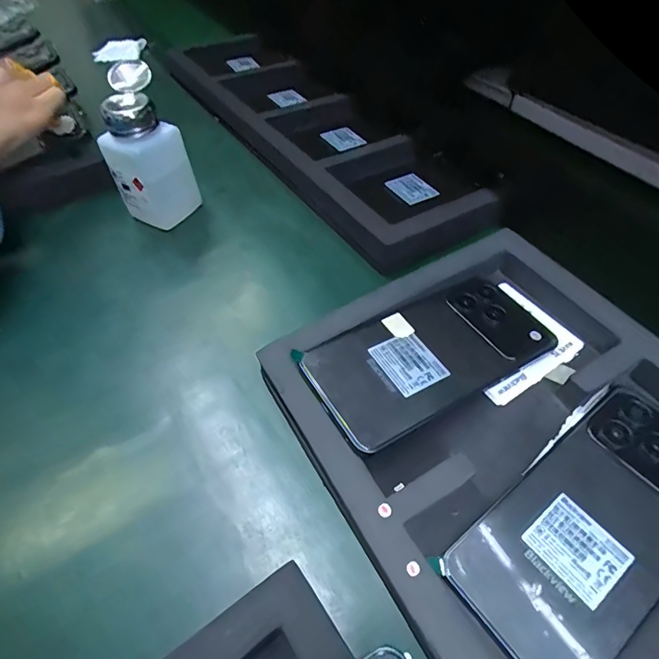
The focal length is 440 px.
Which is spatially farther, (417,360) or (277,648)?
(417,360)

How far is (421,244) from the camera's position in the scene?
36.2 centimetres

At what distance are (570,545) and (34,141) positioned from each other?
510 millimetres

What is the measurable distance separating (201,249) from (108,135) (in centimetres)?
11.5

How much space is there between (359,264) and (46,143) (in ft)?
1.086

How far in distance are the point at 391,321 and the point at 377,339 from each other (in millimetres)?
19

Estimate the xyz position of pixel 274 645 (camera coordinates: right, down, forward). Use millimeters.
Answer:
(-26, 149, 206)

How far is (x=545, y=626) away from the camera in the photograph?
19.7 cm

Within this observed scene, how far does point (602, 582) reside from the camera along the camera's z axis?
208 mm

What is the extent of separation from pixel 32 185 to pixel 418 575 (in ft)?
1.488

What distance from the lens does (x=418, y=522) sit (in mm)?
221

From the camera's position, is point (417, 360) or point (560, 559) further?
point (417, 360)

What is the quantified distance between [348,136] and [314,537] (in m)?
0.387

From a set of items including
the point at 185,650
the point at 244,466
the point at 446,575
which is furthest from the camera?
the point at 244,466

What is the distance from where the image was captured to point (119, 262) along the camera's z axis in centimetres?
39.8

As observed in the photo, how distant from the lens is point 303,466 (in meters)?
0.270

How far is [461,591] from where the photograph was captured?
0.685 ft

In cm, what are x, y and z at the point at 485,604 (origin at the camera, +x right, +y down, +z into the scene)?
(7.3, 12.9, 20.5)

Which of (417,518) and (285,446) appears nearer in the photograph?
(417,518)

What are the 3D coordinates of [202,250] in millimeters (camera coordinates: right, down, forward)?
(-118, -74, 408)

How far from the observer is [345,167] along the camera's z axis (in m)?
0.419

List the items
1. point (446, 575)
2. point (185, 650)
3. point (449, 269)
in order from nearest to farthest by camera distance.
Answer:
point (185, 650)
point (446, 575)
point (449, 269)

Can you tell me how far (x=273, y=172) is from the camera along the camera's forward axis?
16.94 inches
